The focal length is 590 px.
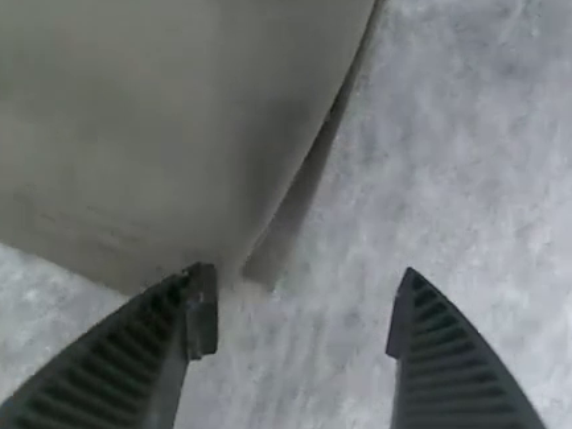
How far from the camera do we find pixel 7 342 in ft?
0.534

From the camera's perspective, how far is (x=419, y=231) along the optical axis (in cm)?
17.0

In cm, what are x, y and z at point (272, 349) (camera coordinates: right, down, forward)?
(-0.4, 3.9, 17.6)

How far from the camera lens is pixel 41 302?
0.161 m

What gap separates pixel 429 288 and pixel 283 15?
0.229ft

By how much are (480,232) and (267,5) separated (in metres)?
0.088

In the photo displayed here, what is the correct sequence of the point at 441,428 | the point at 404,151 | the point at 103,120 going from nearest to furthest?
the point at 441,428
the point at 103,120
the point at 404,151

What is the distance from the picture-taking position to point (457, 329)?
0.360 feet

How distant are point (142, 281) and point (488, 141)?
0.328ft

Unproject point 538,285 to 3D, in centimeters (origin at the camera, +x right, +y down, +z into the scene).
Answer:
(7.4, 2.1, 18.1)

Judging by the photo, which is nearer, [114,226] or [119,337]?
[119,337]

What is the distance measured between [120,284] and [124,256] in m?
0.010

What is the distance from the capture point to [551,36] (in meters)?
0.155

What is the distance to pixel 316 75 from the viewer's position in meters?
0.146

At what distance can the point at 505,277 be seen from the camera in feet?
0.585

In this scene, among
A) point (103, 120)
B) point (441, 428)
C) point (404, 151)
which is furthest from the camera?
point (404, 151)

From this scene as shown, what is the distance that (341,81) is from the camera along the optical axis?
151 mm

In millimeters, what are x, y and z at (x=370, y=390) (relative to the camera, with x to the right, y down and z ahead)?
(26, 53, 185)

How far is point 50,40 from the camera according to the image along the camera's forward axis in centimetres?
13.2

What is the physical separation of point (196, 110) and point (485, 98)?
0.076m

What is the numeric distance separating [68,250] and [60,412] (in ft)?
0.253

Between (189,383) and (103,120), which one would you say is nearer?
(103,120)

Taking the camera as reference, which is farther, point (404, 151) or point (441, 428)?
point (404, 151)
